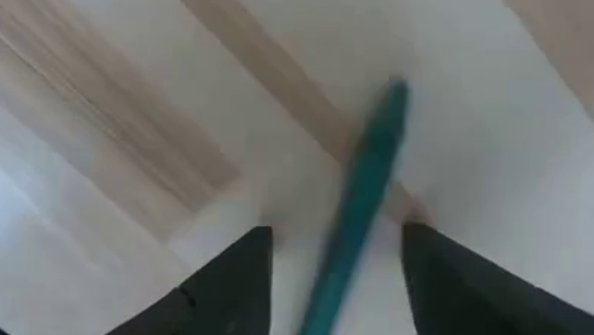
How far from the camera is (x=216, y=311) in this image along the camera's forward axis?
67 mm

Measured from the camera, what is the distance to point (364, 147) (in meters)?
0.101

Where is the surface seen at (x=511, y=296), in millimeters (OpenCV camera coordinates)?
(32, 19, 73)

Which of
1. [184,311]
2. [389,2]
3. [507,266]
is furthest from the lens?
[507,266]

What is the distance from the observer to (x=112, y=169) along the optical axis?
107mm

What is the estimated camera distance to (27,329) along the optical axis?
0.425 feet

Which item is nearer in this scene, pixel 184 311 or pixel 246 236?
pixel 184 311

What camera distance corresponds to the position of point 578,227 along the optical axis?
0.107 metres

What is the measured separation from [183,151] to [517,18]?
7.0 cm

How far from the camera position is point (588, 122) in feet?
0.316

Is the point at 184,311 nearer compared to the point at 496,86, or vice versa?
the point at 184,311

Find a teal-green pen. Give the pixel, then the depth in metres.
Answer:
(349, 242), 0.111 metres

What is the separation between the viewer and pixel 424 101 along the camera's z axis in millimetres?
96

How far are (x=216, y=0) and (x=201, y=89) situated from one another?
1.8cm

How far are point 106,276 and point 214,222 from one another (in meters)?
0.033

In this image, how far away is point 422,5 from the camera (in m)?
0.089

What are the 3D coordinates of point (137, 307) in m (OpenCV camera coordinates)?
(-0.040, 0.035, 0.124)
